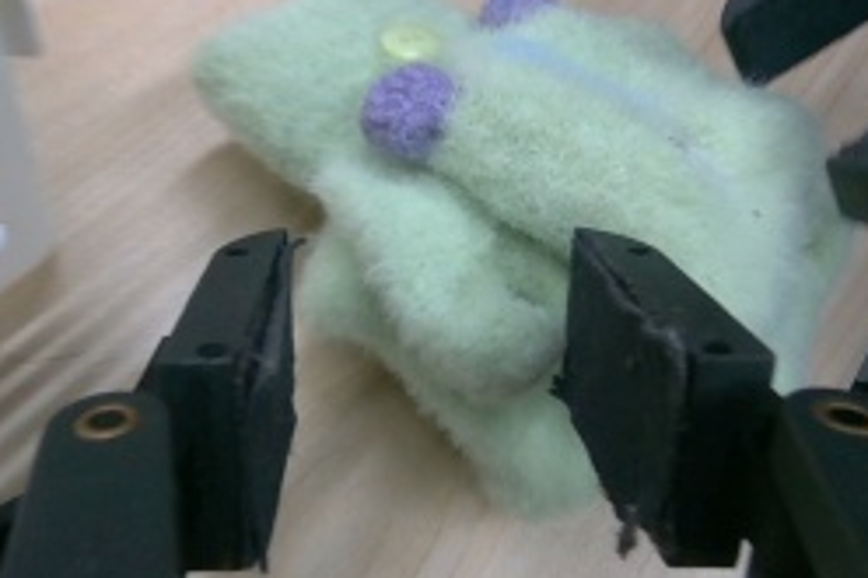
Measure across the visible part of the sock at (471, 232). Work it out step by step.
Physical size ≈ 8.8 cm
Edge pixels: (307, 311), (768, 91)
Size in pixels = √((768 - 307)² + (311 - 91)²) = 511 px
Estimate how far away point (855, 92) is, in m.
0.208
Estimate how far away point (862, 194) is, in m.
0.113
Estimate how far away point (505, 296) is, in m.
0.115
